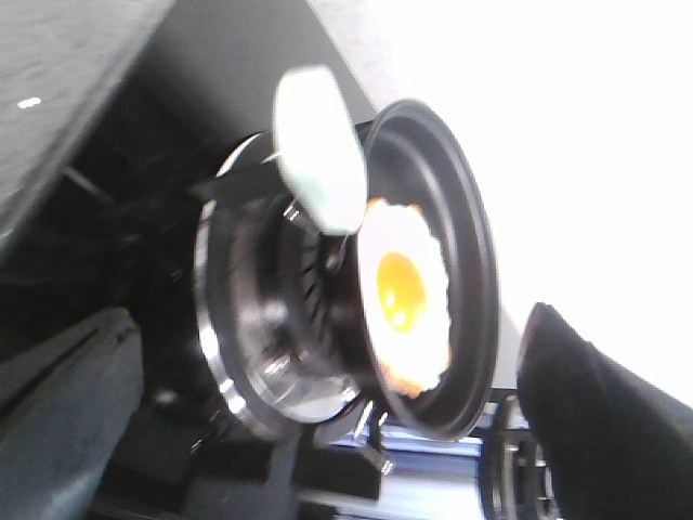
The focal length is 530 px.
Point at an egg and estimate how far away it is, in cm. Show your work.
Pixel: (403, 275)
Edges: (394, 204), (418, 395)
Apparent size = sqrt((418 - 394)^2 + (395 - 204)^2) = 193 px
Physical size: about 9.5 cm
Distance from the camera = focal length * physical size / apparent size = 530 * 9.5 / 193 = 26.1 cm
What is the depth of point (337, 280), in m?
0.211
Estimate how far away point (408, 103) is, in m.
0.268
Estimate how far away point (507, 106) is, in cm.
52.6
